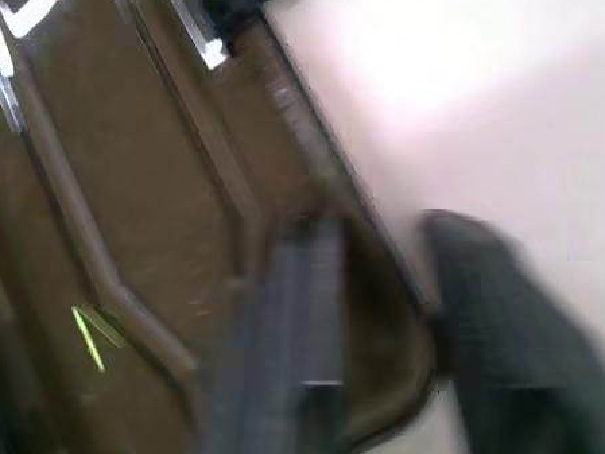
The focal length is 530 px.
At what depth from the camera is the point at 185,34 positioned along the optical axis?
0.313ft

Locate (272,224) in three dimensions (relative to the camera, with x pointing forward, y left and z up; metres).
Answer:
(0.092, 0.005, 0.001)

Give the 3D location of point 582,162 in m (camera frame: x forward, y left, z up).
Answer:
(0.098, -0.052, 0.012)

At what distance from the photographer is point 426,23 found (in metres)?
0.105

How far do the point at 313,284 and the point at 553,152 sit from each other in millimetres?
59

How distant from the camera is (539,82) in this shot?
10.1cm

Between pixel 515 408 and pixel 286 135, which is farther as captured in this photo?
pixel 286 135

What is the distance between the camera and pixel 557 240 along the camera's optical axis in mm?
98

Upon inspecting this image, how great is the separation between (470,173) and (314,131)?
0.031m

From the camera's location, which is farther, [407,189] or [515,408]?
[407,189]

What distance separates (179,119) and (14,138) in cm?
3.2

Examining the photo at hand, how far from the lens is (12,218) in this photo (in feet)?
0.319

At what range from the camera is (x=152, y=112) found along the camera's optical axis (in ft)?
0.316

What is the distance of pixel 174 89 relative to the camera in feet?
0.315

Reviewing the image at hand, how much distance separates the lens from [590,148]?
0.323ft

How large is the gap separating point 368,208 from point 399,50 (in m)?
0.034

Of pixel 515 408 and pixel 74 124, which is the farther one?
pixel 74 124

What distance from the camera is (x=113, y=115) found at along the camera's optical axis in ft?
0.319

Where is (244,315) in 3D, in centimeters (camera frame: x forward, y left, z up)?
(6.6, 0.7, -1.1)

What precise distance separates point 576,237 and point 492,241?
31 millimetres
